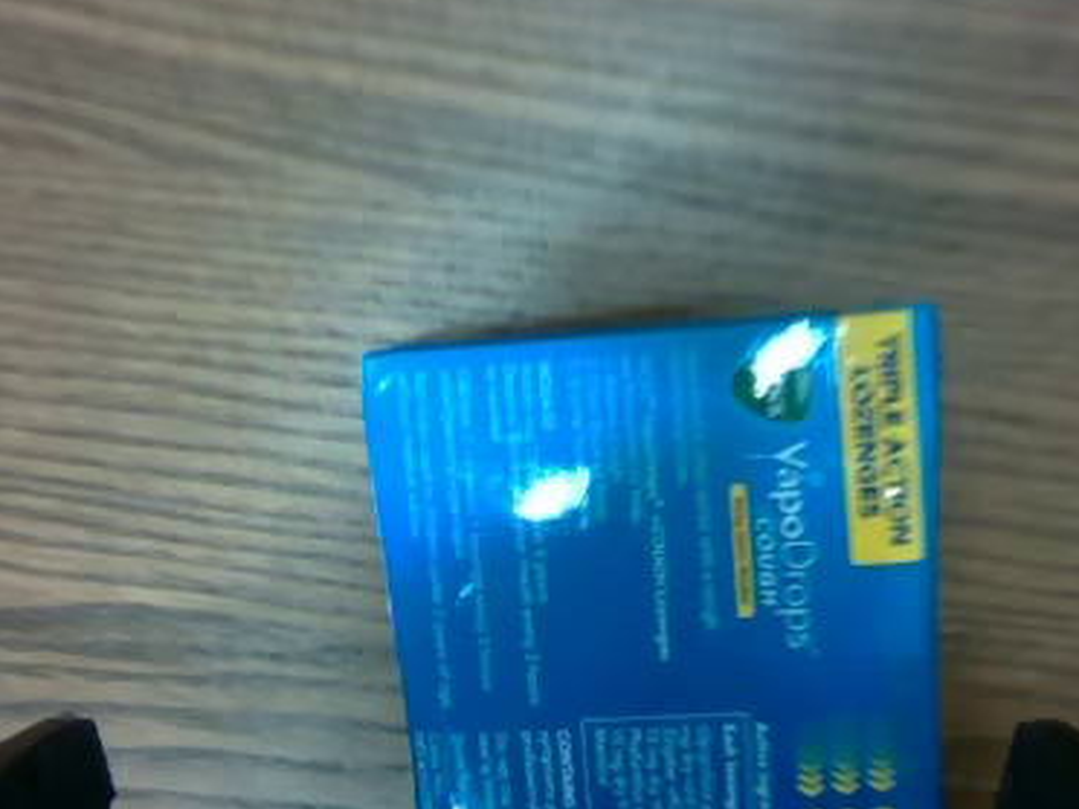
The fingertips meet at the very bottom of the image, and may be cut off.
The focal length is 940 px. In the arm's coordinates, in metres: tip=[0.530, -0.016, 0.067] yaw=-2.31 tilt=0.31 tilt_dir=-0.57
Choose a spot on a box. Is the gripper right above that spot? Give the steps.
Box: pixel (654, 488)
Spot straight below the gripper: (555, 636)
Error right in the picture: about 0.014 m
Error up in the picture: about 0.021 m
Picture right, in the arm's axes = (cos(yaw), sin(yaw)) = (cos(-2.31), sin(-2.31)) = (-0.674, -0.739)
Picture up, in the arm's axes = (-sin(yaw), cos(yaw)) = (0.739, -0.674)
Move = error right * picture right + error up * picture up = 0.014 * (-0.674, -0.739) + 0.021 * (0.739, -0.674) = (0.006, -0.025) m
Goal = tip + move = (0.530, -0.016) + (0.006, -0.025) = (0.536, -0.041) m
Distance to move = sqrt(0.006^2 + (-0.025)^2) = 0.026 m
Lined up (within 0.02 m)? 0.026 >= 0.02, so no
